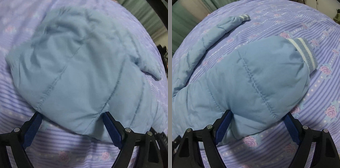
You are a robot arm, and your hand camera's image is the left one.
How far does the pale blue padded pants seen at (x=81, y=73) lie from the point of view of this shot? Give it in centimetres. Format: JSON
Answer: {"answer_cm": 10.4}
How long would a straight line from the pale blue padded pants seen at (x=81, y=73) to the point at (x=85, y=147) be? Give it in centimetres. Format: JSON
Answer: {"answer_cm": 10.3}
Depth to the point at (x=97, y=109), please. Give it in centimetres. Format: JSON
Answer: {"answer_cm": 10.4}
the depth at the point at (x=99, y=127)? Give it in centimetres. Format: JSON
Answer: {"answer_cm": 10.4}
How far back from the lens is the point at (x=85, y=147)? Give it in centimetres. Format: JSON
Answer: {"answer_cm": 9.8}
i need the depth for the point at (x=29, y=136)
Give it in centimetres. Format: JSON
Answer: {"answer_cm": 5.7}
